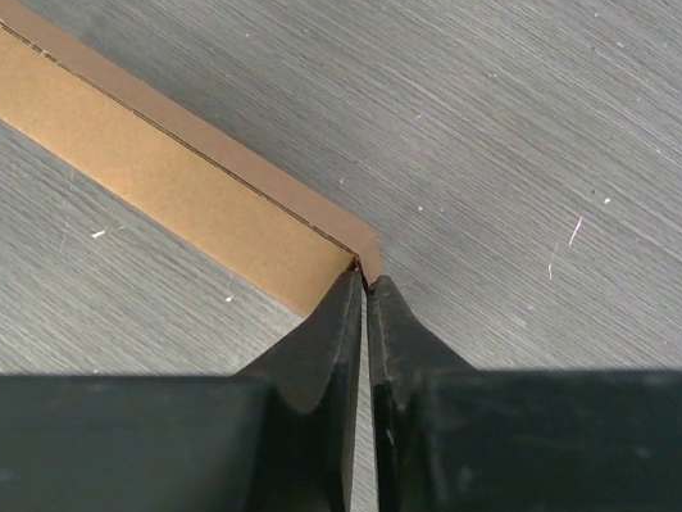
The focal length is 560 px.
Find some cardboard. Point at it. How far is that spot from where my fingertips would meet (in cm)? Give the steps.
Where the fingertips would meet: pixel (361, 286), depth ≈ 14.9 cm
Cardboard: pixel (132, 140), depth ≈ 16.2 cm
Forward = object depth - fingertip depth = 16.2 - 14.9 = 1.3 cm
Right of the fingertips ≈ -6.7 cm
Down from the fingertips ≈ -4.1 cm
Distance = √(forward² + right² + down²) = √(1.3² + (-6.7)² + (-4.1)²) = 8.0 cm
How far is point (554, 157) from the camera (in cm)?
30.7
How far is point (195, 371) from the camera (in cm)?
28.8
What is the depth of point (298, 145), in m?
0.304
